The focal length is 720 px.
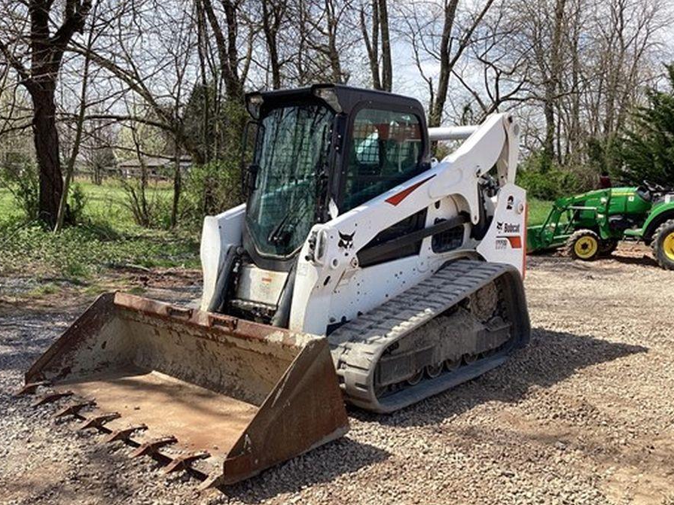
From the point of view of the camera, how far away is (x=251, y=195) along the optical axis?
5337mm

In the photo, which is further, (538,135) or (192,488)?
(538,135)

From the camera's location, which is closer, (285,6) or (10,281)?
(10,281)

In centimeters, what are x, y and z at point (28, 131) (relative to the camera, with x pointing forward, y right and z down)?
(1300, -557, -219)

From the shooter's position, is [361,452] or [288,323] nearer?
[361,452]

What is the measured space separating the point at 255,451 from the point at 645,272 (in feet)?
29.6

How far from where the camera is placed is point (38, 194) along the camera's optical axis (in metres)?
13.1

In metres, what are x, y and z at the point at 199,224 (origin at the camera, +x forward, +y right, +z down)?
(14.07, -2.67, -0.54)

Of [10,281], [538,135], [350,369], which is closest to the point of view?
[350,369]

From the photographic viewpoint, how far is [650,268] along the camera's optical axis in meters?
11.3

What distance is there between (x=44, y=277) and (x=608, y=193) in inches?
344

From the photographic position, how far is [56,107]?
1277cm

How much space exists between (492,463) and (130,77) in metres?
10.6

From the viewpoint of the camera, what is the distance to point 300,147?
5.08 metres

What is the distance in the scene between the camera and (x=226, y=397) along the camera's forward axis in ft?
14.6

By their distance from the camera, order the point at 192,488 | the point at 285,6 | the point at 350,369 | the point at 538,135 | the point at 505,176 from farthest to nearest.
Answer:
1. the point at 538,135
2. the point at 285,6
3. the point at 505,176
4. the point at 350,369
5. the point at 192,488

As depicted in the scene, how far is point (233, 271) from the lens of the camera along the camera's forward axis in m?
5.11

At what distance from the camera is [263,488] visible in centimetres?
340

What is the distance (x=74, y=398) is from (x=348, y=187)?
86.2 inches

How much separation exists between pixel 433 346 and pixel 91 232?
9234 millimetres

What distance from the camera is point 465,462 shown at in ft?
12.2

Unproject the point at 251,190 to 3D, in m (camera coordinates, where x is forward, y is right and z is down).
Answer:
(5.35, -0.63, -0.46)

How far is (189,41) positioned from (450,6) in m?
8.40
